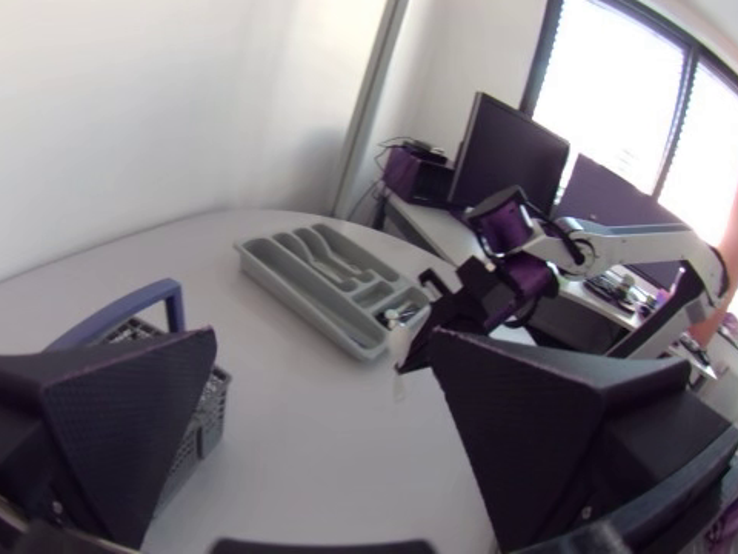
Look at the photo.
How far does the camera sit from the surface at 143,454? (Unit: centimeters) 5.8 centimeters
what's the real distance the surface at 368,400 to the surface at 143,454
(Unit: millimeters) 480 millimeters
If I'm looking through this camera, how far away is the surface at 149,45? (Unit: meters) 0.465 meters
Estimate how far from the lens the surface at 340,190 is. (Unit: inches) 41.9 inches
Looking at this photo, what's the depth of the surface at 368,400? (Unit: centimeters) 51.1 centimeters
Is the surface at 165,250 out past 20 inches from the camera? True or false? True
